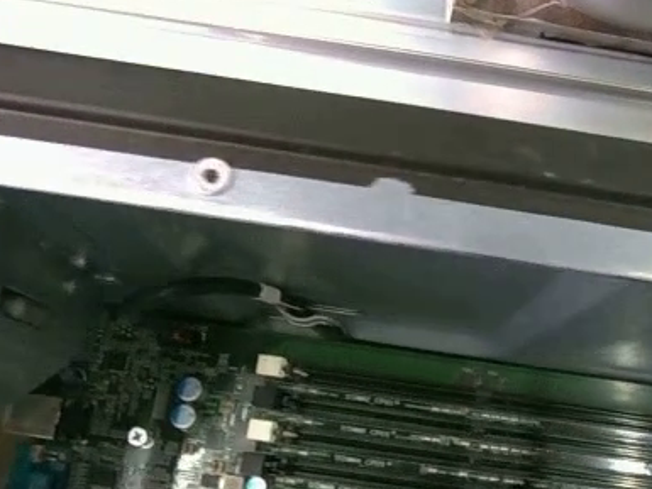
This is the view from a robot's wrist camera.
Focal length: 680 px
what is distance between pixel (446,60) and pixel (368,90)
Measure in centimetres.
Roughly 3.6 centimetres in a straight line.
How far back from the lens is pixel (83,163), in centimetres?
It's about 9.0 centimetres away.
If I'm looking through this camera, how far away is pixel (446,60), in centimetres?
Close to 28.6 centimetres.
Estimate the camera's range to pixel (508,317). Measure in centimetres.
17.4 centimetres.
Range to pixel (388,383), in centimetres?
22.4 centimetres, roughly.
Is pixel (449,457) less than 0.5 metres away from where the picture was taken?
Yes
